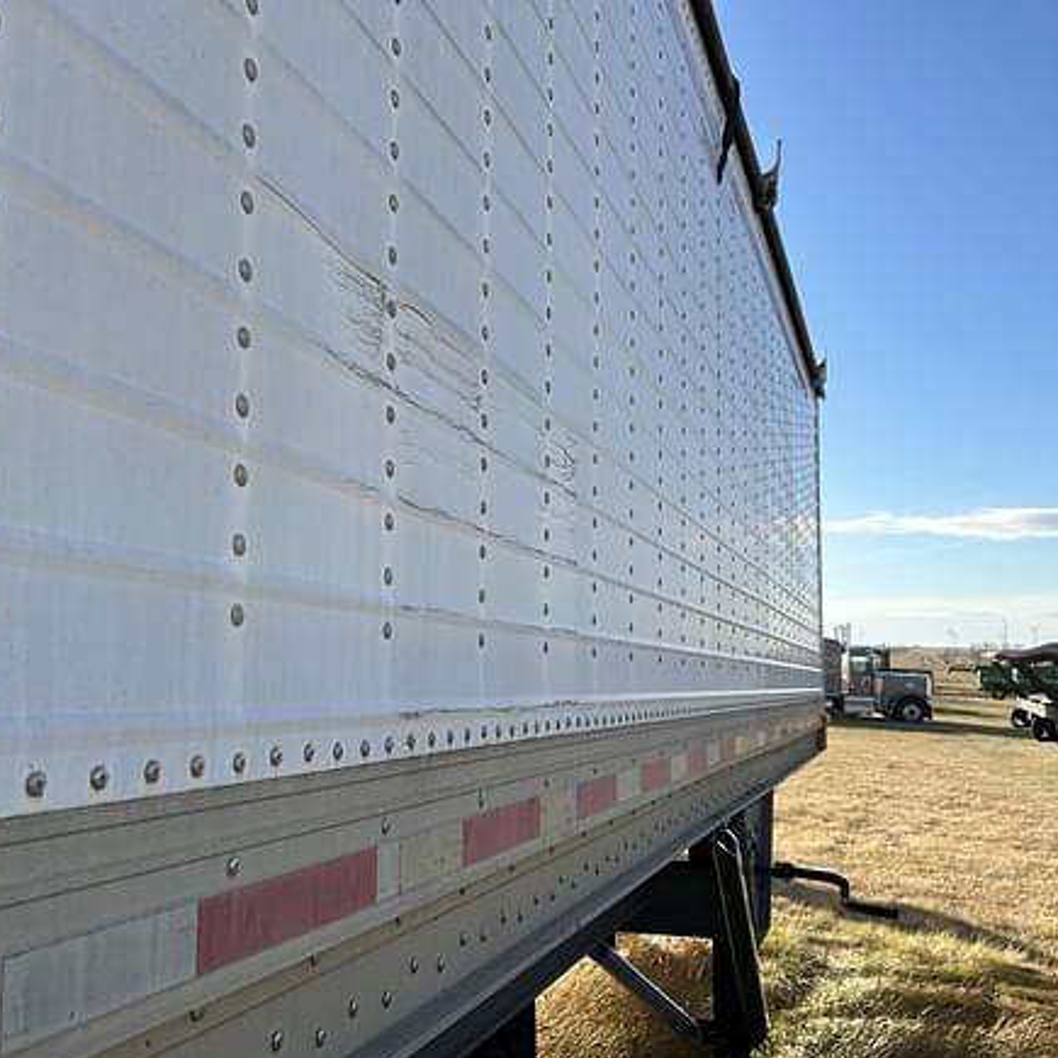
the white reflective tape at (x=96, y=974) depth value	1.20 metres
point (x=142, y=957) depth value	1.22 metres
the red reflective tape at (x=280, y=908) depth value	1.30 metres
